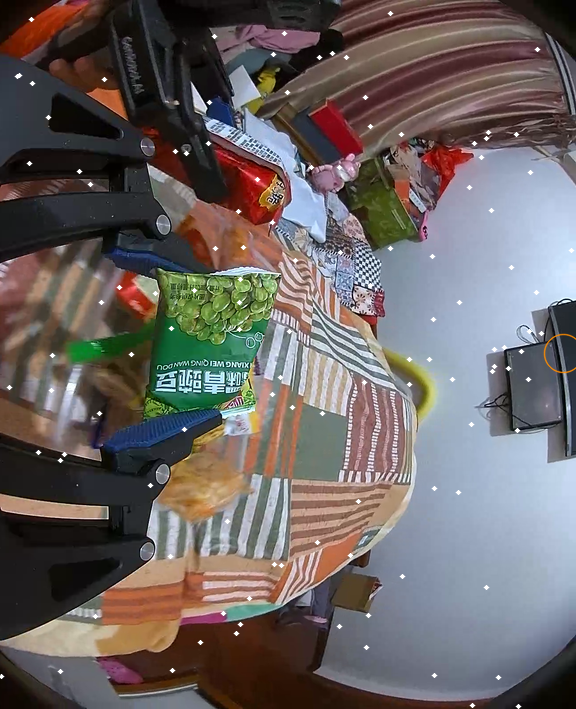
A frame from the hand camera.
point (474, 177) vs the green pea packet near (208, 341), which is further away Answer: Point (474, 177)
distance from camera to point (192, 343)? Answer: 99 mm
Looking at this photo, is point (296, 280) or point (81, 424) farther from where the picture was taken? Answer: Point (296, 280)
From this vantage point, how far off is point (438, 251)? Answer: 1447 mm
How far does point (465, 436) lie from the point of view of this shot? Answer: 1078 mm
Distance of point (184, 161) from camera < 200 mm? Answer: Yes
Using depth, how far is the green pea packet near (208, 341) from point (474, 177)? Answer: 2233 mm
